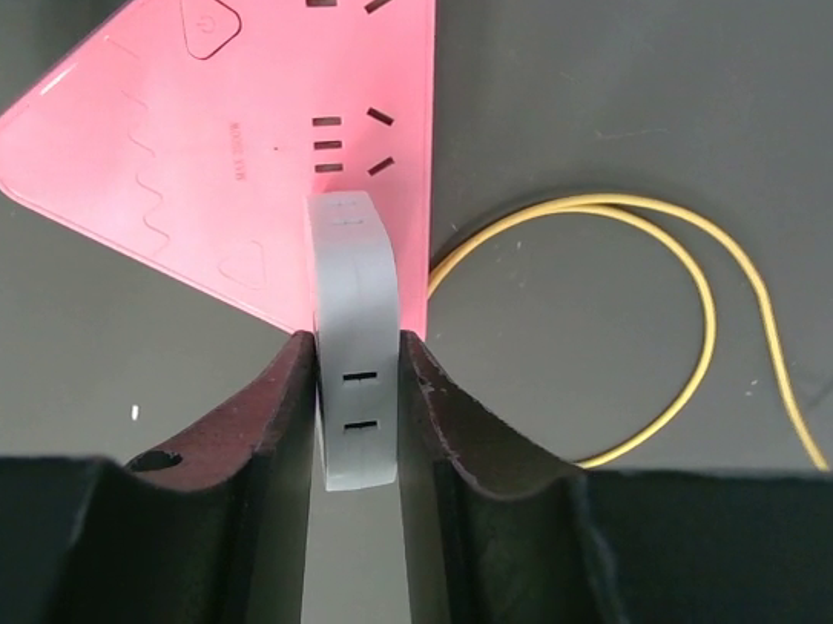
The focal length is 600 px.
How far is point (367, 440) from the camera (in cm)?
13.3
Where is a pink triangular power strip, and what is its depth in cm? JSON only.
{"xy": [233, 88], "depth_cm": 15.0}
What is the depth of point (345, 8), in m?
0.145
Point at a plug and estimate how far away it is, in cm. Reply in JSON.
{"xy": [349, 255], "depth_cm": 12.3}
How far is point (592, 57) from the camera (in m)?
0.178
